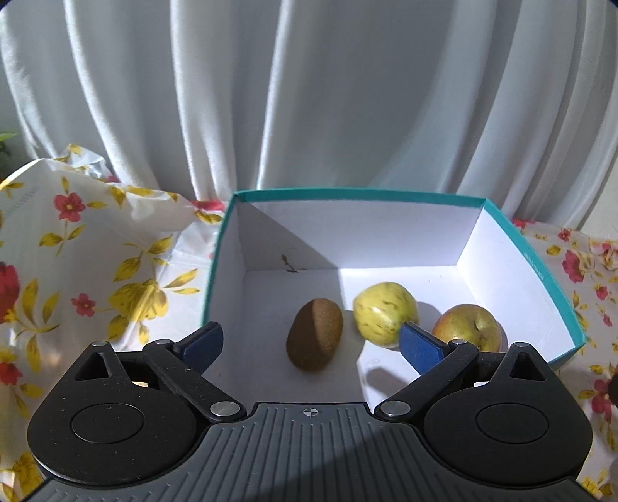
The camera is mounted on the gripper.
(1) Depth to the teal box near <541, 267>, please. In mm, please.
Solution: approx. 208 millimeters
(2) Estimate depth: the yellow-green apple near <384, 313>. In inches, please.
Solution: approx. 9.3 inches
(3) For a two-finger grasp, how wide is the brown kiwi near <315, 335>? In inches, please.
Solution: approx. 1.8 inches
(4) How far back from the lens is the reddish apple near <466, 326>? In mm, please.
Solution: approx. 218 millimeters
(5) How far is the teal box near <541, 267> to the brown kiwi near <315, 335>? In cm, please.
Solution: approx. 22.3 centimeters
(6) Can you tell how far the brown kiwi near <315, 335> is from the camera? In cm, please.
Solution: approx. 23.5 centimeters
